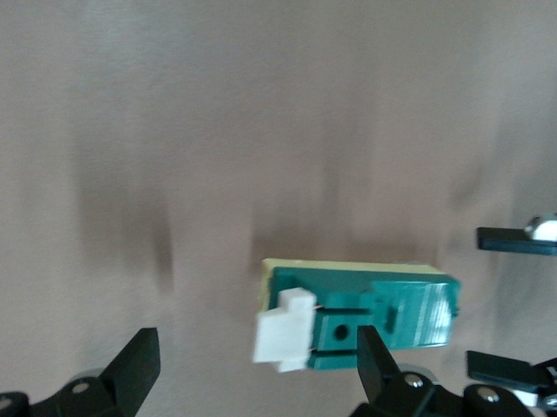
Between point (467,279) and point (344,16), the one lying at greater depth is point (467,279).
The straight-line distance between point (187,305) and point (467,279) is 19.8 cm.
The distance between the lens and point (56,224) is 15.9 cm.
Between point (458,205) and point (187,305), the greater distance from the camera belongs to point (458,205).
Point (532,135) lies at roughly 24.2 cm from the camera.
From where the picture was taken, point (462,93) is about 21.7 cm away.
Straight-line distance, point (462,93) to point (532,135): 7.2 cm.
